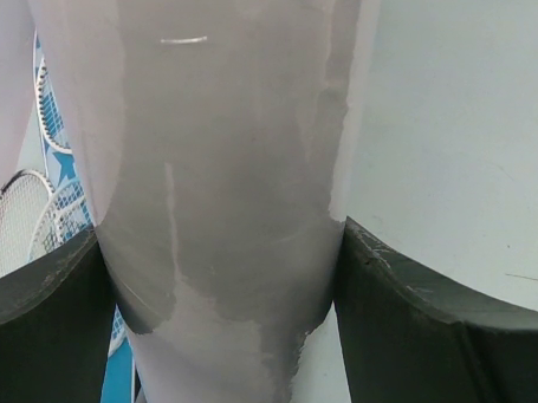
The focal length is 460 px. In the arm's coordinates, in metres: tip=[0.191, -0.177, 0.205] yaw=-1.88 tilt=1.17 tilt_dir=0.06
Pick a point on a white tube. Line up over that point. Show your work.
White tube: pixel (205, 8)
Spot straight below the gripper: (432, 227)
Error right in the picture ≈ 0.056 m (as if seen from straight overhead; perspective puts the point's pixel left of the landing spot)
Error up in the picture ≈ 0.027 m
Picture right, in the arm's axes = (cos(yaw), sin(yaw)) = (cos(-1.88), sin(-1.88)) = (-0.304, -0.953)
Picture up, in the arm's axes = (-sin(yaw), cos(yaw)) = (0.953, -0.304)
Move = error right · picture right + error up · picture up = 0.056 · (-0.304, -0.953) + 0.027 · (0.953, -0.304) = (0.009, -0.062) m
New position = tip + move = (0.191, -0.177) + (0.009, -0.062) = (0.200, -0.239) m
Distance to move = √(0.009² + (-0.062)²) = 0.063 m
Lined up to begin with (within 0.02 m)? 0.063 ≥ 0.02, so no
